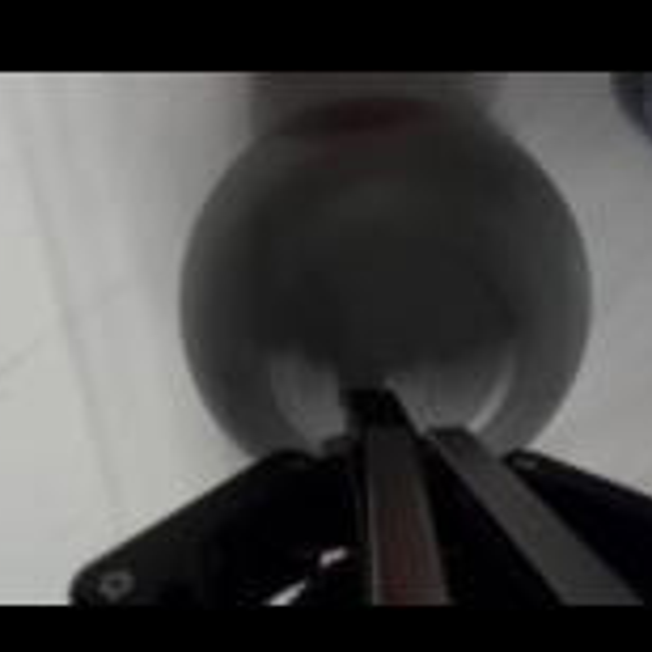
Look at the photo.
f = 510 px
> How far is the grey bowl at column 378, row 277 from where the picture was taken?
about 0.168 m
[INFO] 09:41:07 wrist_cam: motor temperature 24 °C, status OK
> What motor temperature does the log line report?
24 °C
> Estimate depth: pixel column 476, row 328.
about 0.175 m
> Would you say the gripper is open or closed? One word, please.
Closed
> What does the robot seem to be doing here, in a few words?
Reaching over a round, grey object
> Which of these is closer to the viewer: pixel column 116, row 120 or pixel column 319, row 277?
pixel column 319, row 277
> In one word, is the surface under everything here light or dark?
Light
